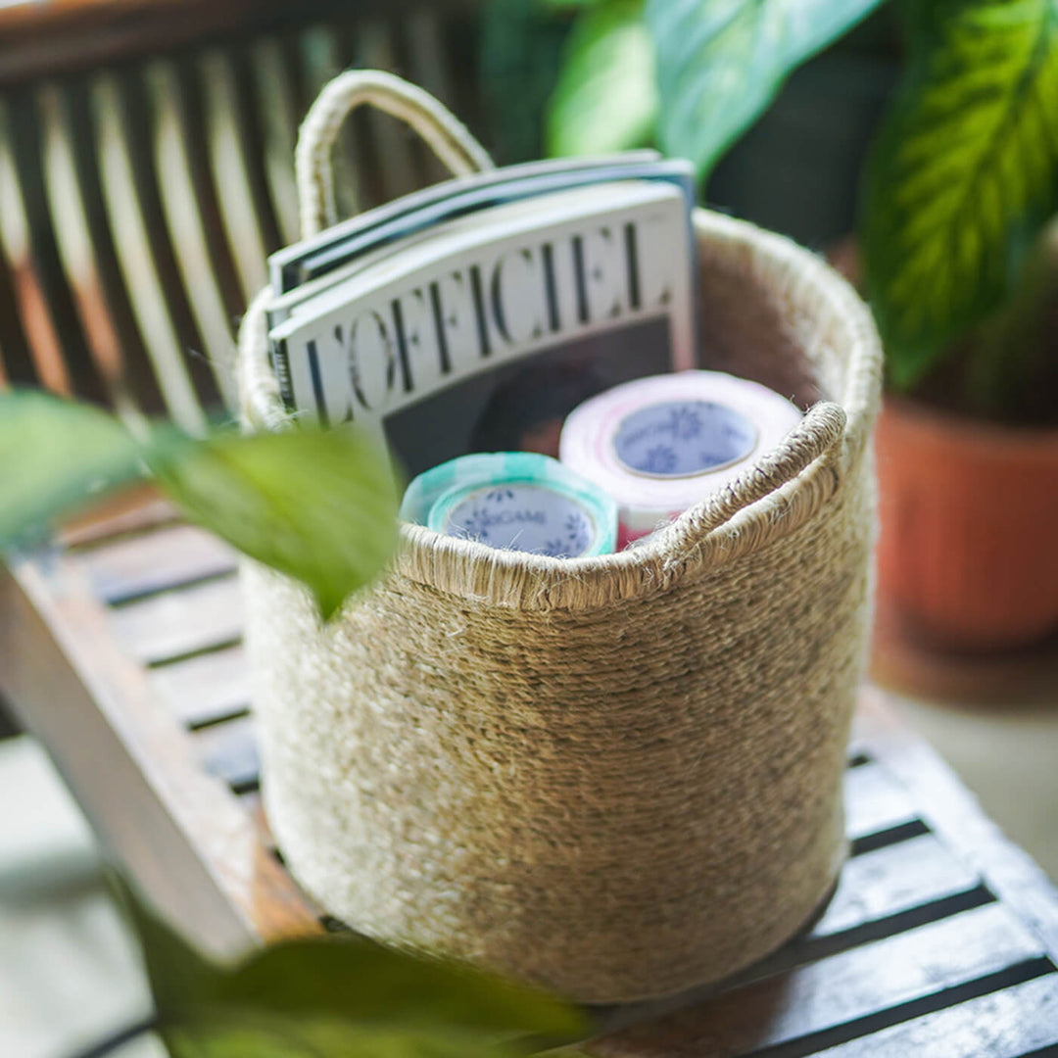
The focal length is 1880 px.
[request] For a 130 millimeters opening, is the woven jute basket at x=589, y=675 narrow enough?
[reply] No.
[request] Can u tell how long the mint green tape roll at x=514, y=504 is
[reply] 92 millimeters.
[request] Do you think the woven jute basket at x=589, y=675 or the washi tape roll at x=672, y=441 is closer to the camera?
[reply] The woven jute basket.
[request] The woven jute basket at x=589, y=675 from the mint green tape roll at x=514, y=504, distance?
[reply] 98 millimeters.
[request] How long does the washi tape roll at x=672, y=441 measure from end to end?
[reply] 107 millimeters.
